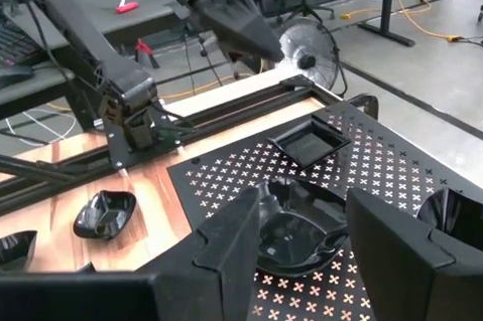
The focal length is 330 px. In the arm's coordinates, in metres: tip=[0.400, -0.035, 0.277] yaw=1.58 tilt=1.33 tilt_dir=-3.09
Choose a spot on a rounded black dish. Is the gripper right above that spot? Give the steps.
Rounded black dish: pixel (303, 218)
Where the gripper would land: below the image
Error right in the image ≈ -0.008 m
Error up in the image ≈ 0.089 m
Image right, in the arm's axes = (cos(yaw), sin(yaw)) = (cos(1.58), sin(1.58)) = (-0.009, 1.000)
Image up, in the arm's axes = (-sin(yaw), cos(yaw)) = (-1.000, -0.009)
Move = error right · image right + error up · image up = -0.008 · (-0.009, 1.000) + 0.089 · (-1.000, -0.009) = (-0.089, -0.009) m
Goal = tip + move = (0.400, -0.035) + (-0.089, -0.009) = (0.311, -0.044) m
Distance to move = √((-0.089)² + (-0.009)²) = 0.089 m
Lined up (within 0.02 m)? 0.089 ≥ 0.02, so no
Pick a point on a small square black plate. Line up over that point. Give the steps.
Small square black plate: pixel (312, 140)
Where the gripper would land: below the image
Error right in the image ≈ 0.007 m
Error up in the image ≈ 0.217 m
Image right, in the arm's axes = (cos(yaw), sin(yaw)) = (cos(1.58), sin(1.58)) = (-0.009, 1.000)
Image up, in the arm's axes = (-sin(yaw), cos(yaw)) = (-1.000, -0.009)
Move = error right · image right + error up · image up = 0.007 · (-0.009, 1.000) + 0.217 · (-1.000, -0.009) = (-0.217, 0.005) m
Goal = tip + move = (0.400, -0.035) + (-0.217, 0.005) = (0.183, -0.030) m
Distance to move = √((-0.217)² + 0.005²) = 0.217 m
Already lined up (within 0.02 m)? 0.217 ≥ 0.02, so no
